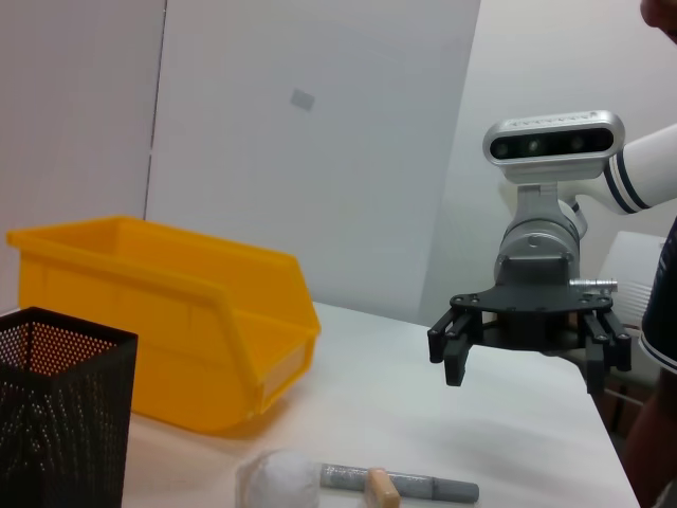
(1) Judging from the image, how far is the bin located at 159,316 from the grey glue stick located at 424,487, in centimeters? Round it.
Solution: roughly 22 centimeters
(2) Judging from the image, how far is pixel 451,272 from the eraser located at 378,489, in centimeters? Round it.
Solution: roughly 256 centimeters
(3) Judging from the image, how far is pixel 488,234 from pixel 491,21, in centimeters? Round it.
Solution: roughly 88 centimeters
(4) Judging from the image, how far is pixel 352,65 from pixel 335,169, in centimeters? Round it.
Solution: roughly 14 centimeters
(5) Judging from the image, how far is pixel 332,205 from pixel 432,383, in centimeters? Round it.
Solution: roughly 32 centimeters
